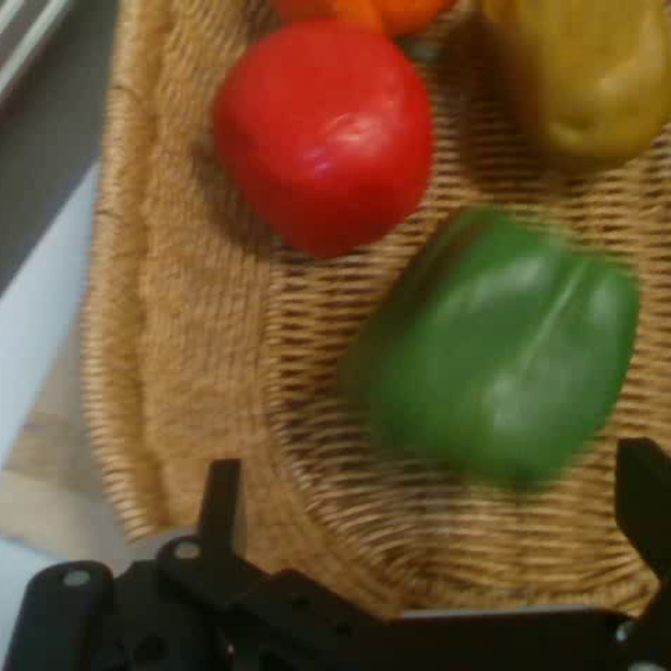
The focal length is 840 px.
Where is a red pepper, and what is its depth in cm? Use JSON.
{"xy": [325, 129], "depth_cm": 26.3}
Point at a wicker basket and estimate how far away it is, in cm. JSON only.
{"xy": [172, 323], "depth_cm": 28.7}
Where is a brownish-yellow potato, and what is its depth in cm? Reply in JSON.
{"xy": [587, 77], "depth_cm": 27.8}
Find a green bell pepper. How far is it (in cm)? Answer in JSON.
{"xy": [496, 344], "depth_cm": 23.3}
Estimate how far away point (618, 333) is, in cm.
23.7
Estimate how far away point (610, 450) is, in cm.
27.7
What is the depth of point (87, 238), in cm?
33.4
